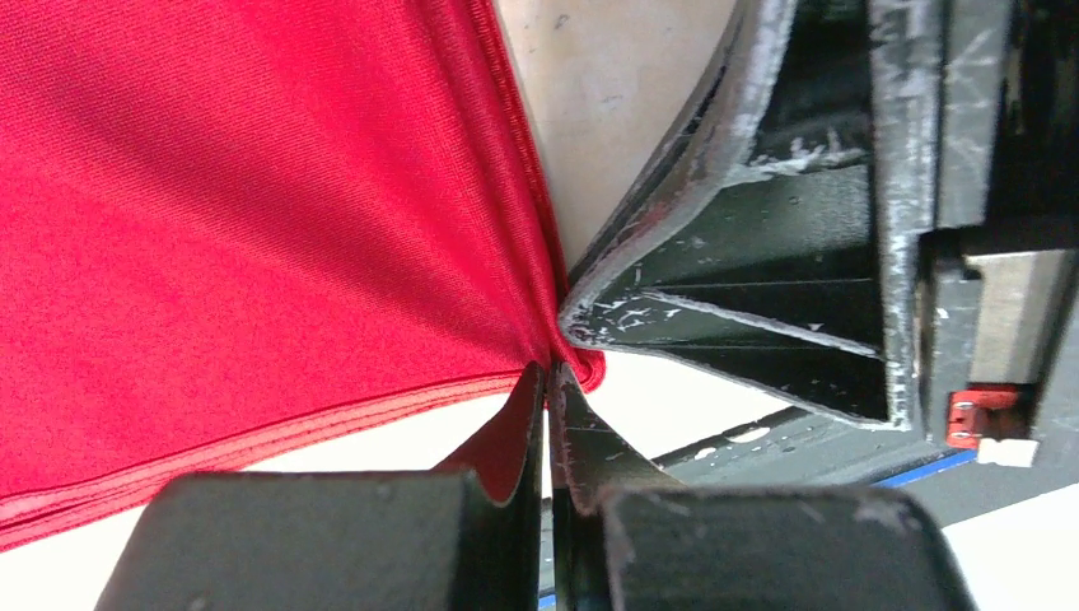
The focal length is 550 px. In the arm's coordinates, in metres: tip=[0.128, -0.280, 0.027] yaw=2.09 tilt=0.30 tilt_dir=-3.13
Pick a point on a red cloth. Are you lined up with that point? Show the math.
Red cloth: pixel (283, 270)
Spot straight below the gripper: (542, 350)
Error right in the picture ≈ -0.066 m
Error up in the picture ≈ 0.028 m
Picture right, in the arm's axes = (cos(yaw), sin(yaw)) = (cos(2.09), sin(2.09)) = (-0.496, 0.868)
Picture up, in the arm's axes = (-sin(yaw), cos(yaw)) = (-0.868, -0.496)
Move = error right · picture right + error up · picture up = -0.066 · (-0.496, 0.868) + 0.028 · (-0.868, -0.496) = (0.008, -0.071) m
Target = tip + move = (0.128, -0.280) + (0.008, -0.071) = (0.136, -0.351) m
Length of the move = √(0.008² + (-0.071)²) = 0.071 m
Lined up (within 0.02 m)? 0.071 ≥ 0.02, so no
